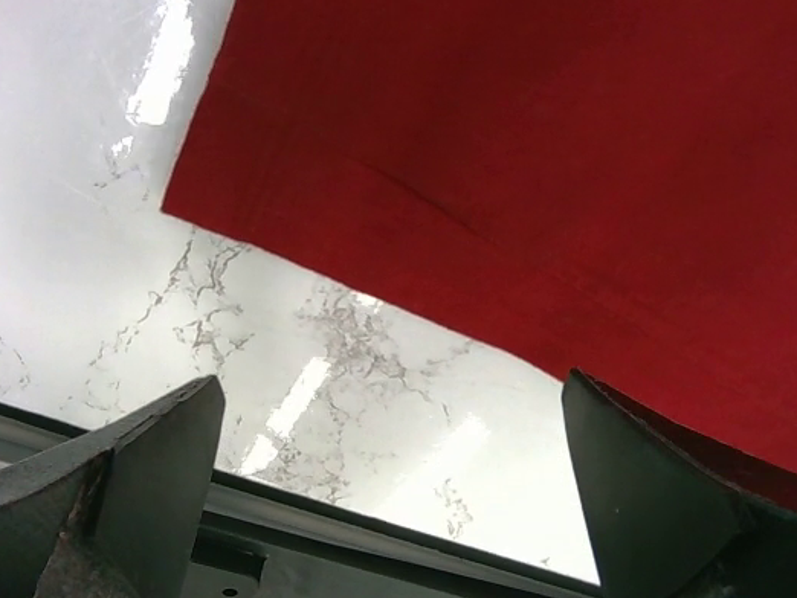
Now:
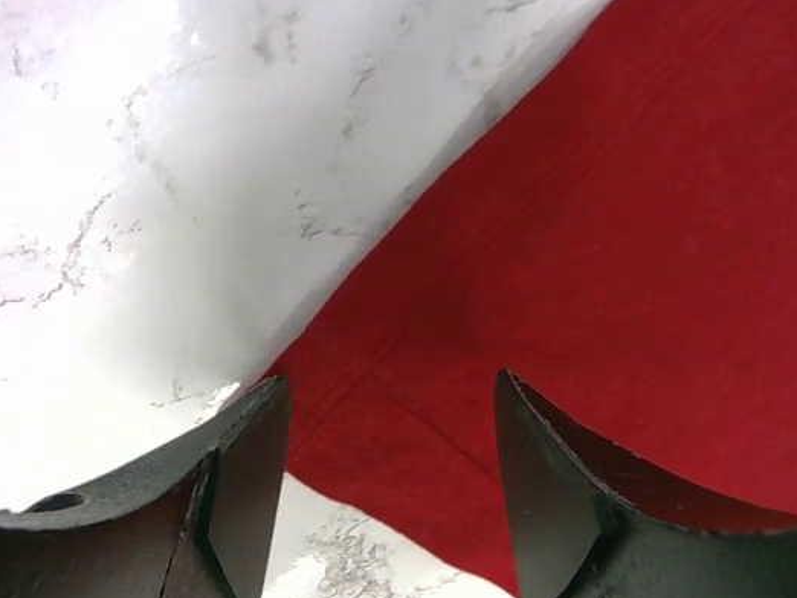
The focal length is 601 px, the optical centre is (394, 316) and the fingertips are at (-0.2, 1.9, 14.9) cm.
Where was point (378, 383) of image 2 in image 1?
[309, 132]
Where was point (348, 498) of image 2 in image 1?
[321, 266]
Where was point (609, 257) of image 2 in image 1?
out of view
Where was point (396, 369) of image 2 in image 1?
[321, 111]
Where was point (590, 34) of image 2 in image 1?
out of view
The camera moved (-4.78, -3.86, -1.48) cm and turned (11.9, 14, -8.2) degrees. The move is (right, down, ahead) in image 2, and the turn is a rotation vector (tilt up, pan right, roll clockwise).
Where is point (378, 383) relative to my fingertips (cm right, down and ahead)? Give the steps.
Match in image 1: (309, 132)
Lens distortion: small
Without the rotation = (309, 132) rotated by (-11.9, -14, 8.2) degrees = (178, 234)
Shift in x = 178 - 378 = -200 px
Pixels from centre = 178 - 394 = -216 px
Depth = (focal length * move right - pixels from centre * move ahead) / shift = (601 * (-4.78) - (-216) * (-1.48)) / (-200) = (-2872.78 - 319.68) / (-200) = -3192.46 / (-200) = 16.0 cm
Right of the camera = (x - centre x) * depth / focal length = (378 - 394) * 16.0 / 601 = -0.4 cm
Down from the camera = (y - centre y) * depth / focal length = (383 - 316) * 16.0 / 601 = 1.8 cm
Offset = (right, down, depth) - fingertips = (-0.4, 1.8, 16.0) - (-0.2, 1.9, 14.9) = (-0.2, -0.1, 1.1) cm
Between the fingers? maybe
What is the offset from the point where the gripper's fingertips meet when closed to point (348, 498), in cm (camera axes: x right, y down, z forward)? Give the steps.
Match in image 1: (321, 266)
Lens distortion: small
Without the rotation = (321, 266) rotated by (-11.9, -14, 8.2) degrees = (163, 371)
Shift in x = 163 - 348 = -185 px
Pixels from centre = 163 - 394 = -231 px
Depth = (focal length * move right - pixels from centre * move ahead) / shift = (601 * (-4.78) - (-231) * (-1.48)) / (-185) = (-2872.78 - 341.88) / (-185) = -3214.66 / (-185) = 17.4 cm
Right of the camera = (x - centre x) * depth / focal length = (348 - 394) * 17.4 / 601 = -1.3 cm
Down from the camera = (y - centre y) * depth / focal length = (498 - 316) * 17.4 / 601 = 5.3 cm
Offset = (right, down, depth) - fingertips = (-1.3, 5.3, 17.4) - (-0.2, 1.9, 14.9) = (-1.1, 3.4, 2.5) cm
Between the fingers? no
